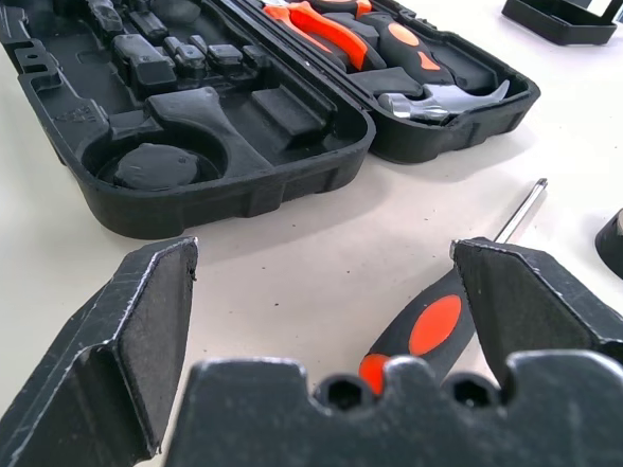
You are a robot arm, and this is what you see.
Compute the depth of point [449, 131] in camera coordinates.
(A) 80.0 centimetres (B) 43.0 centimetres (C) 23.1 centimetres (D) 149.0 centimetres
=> (C) 23.1 centimetres
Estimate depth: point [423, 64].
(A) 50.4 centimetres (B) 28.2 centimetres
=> (B) 28.2 centimetres
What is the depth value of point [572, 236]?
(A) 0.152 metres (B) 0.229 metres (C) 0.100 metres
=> (B) 0.229 metres
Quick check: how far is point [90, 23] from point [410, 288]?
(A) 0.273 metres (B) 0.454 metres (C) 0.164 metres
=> (A) 0.273 metres
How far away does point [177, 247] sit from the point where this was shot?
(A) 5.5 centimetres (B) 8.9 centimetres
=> (B) 8.9 centimetres
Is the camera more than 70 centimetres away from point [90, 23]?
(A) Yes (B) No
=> (B) No
